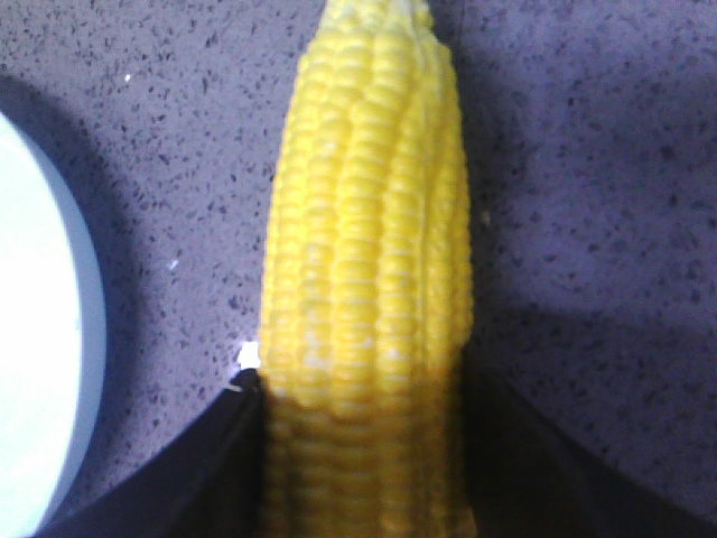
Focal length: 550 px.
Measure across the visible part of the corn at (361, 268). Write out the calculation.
True span ≈ 4.0 cm
Edges: (264, 269), (469, 268)
Span in pixels = √((469 − 264)² + (269 − 268)²) = 205 px
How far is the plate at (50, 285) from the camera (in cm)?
15.7
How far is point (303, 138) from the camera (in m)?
0.11
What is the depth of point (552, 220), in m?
0.14
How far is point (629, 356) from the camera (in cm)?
13.3
